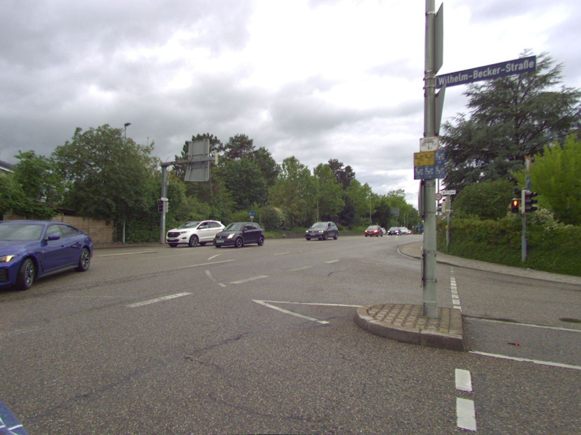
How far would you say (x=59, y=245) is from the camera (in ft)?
29.7

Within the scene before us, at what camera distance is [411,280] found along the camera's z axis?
972 centimetres

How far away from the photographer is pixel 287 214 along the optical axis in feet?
154

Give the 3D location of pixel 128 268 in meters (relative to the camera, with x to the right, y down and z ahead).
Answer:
(-4.89, 1.51, 10.68)

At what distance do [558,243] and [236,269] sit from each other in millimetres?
12364

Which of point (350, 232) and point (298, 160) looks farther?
point (350, 232)

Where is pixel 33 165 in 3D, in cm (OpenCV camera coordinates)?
(-1483, -294, 2017)

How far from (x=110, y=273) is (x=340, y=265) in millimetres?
7376

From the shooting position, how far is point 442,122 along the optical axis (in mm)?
5299

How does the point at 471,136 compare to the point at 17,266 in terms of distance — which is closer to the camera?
the point at 17,266

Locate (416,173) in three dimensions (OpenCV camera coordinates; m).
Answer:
(1.82, -0.62, 5.34)

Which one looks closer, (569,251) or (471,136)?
(569,251)

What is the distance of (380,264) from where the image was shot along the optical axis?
13584 millimetres

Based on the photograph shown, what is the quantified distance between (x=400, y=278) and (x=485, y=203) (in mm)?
13337

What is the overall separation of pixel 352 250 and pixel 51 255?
1367 cm

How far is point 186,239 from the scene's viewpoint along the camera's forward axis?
22569 mm

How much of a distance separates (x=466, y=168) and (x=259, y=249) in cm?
2037

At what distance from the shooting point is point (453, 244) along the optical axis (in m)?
18.6

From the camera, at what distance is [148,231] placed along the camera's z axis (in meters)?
28.2

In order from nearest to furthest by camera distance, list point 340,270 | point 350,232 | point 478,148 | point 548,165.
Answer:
point 340,270 < point 548,165 < point 478,148 < point 350,232

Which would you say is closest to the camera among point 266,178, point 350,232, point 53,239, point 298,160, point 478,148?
point 53,239

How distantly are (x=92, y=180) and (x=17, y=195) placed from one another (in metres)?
5.56

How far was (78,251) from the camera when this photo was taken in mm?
10001
